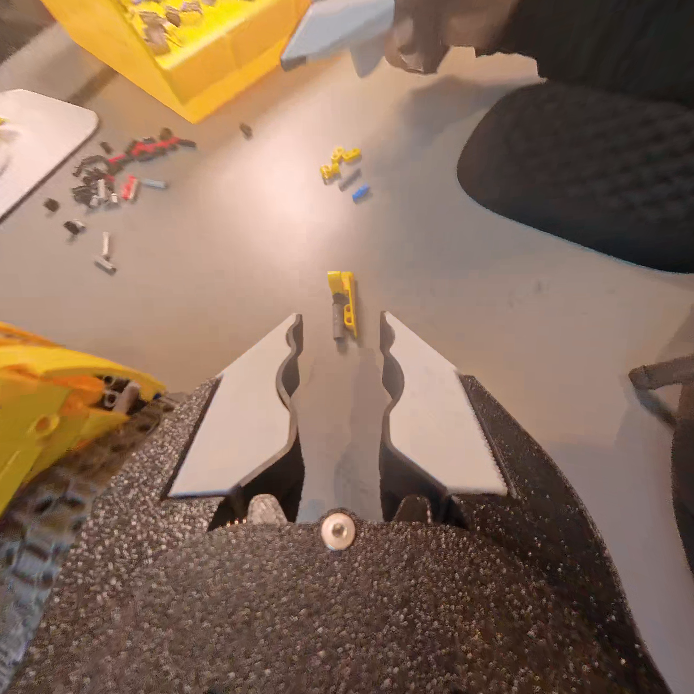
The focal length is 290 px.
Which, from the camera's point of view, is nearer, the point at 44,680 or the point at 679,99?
the point at 44,680

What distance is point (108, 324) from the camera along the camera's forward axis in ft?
0.69

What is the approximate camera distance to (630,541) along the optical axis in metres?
0.14

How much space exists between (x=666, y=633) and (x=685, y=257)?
0.19 metres

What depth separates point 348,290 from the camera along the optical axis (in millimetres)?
192

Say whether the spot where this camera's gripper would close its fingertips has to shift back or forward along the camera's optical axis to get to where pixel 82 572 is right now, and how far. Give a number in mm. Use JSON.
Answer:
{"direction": "back", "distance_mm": 103}

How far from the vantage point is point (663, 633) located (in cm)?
12.6

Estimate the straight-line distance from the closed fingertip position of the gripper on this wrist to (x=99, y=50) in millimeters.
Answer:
431

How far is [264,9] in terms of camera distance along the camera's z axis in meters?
0.25

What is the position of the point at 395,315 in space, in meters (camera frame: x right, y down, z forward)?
(0.032, -0.021, 0.192)

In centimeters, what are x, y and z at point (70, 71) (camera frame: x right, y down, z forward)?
(-32.3, -32.2, 34.0)

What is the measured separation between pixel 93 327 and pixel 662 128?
420mm

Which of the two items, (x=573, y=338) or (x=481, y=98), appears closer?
(x=573, y=338)

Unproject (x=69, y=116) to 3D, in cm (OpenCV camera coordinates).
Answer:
(-28.7, -23.8, 30.2)

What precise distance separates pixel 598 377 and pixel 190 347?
25.2 cm

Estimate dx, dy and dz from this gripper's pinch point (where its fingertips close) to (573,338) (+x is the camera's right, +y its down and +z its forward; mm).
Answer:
(136, 10, 22)

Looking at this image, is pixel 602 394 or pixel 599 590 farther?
pixel 602 394

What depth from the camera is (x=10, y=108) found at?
1.044 ft

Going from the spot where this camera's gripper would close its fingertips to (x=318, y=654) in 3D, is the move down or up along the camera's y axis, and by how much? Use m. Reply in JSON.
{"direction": "down", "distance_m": 0.056}

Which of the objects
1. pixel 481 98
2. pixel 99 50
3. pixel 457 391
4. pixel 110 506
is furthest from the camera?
pixel 99 50

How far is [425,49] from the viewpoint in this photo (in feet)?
0.72

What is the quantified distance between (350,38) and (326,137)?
4.04 inches

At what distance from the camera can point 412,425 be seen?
0.255 feet

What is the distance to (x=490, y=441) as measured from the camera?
0.242 feet

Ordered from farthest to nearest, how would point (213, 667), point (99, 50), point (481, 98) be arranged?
point (99, 50)
point (481, 98)
point (213, 667)

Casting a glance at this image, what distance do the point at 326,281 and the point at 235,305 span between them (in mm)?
67
